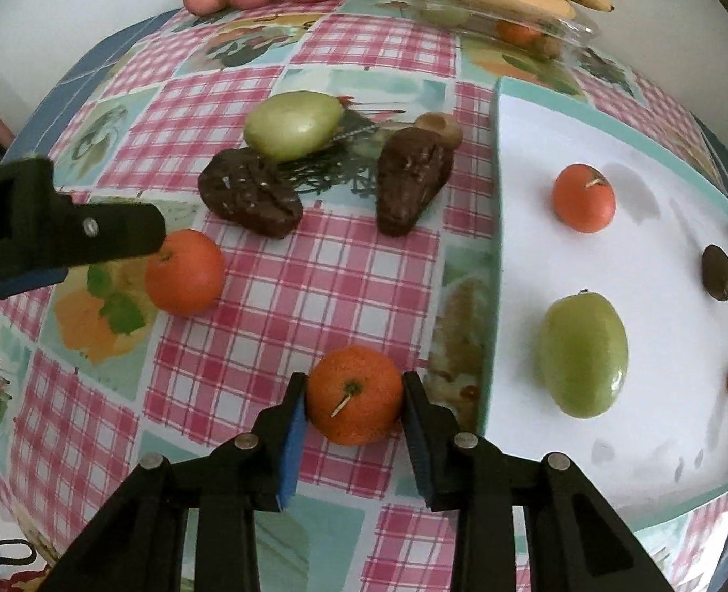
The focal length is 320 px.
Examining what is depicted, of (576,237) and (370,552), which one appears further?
(576,237)

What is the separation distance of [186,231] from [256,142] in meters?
0.056

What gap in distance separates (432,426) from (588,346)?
65 mm

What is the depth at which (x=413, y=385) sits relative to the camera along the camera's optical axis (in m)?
0.104

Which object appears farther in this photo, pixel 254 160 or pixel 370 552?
pixel 254 160

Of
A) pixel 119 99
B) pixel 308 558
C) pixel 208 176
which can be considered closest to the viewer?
pixel 308 558

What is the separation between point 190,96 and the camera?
0.616ft

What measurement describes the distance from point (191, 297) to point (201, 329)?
0.078ft

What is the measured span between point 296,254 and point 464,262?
3.05 inches

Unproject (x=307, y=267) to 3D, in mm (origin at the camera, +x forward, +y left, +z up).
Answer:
(142, 26, 13)

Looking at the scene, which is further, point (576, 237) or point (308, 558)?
point (576, 237)

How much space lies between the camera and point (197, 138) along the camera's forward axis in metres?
0.172

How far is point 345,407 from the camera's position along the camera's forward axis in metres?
0.096

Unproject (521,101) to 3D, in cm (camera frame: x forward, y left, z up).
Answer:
(14.9, -9.6, 11.8)

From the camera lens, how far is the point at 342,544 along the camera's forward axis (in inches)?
4.14

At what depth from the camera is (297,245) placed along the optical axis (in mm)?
146

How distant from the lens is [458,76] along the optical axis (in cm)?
17.7

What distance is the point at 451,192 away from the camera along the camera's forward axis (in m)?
0.153

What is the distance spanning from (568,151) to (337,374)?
0.190m

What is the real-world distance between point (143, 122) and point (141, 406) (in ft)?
0.719

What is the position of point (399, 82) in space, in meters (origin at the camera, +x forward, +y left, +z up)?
(0.177, -0.025, 0.142)

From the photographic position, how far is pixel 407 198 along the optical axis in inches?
5.09

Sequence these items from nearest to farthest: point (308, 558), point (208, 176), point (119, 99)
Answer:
1. point (308, 558)
2. point (208, 176)
3. point (119, 99)
